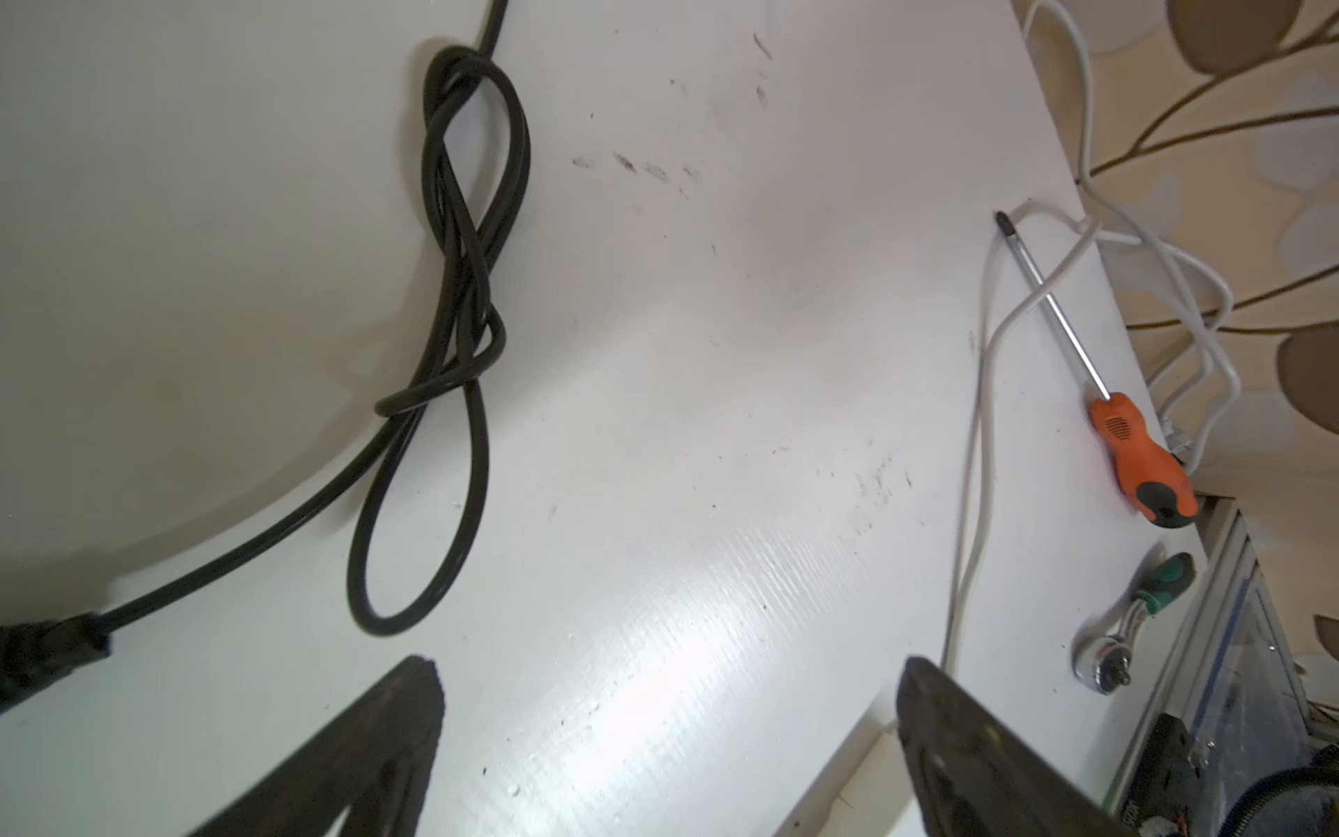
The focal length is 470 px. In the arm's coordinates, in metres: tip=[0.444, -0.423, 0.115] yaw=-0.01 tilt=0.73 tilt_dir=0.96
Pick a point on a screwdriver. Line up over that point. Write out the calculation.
Screwdriver: pixel (1151, 475)
Going straight down, the gripper lands at: (560, 587)
Gap right in the image ≈ 0.403 m
Gap up in the image ≈ 0.034 m
Image right, in the arm's axes = (cos(yaw), sin(yaw)) = (cos(-0.01), sin(-0.01)) = (1.000, -0.010)
Image up, in the arm's axes = (-sin(yaw), cos(yaw)) = (0.010, 1.000)
Move = gap right × image right + gap up × image up = 0.403 × (1.000, -0.010) + 0.034 × (0.010, 1.000) = (0.403, 0.030) m
New position = tip + move = (0.444, -0.423) + (0.403, 0.030) = (0.847, -0.393) m
Distance to move = √(0.403² + 0.030²) = 0.404 m
Already lined up (within 0.02 m)? 0.404 ≥ 0.02, so no
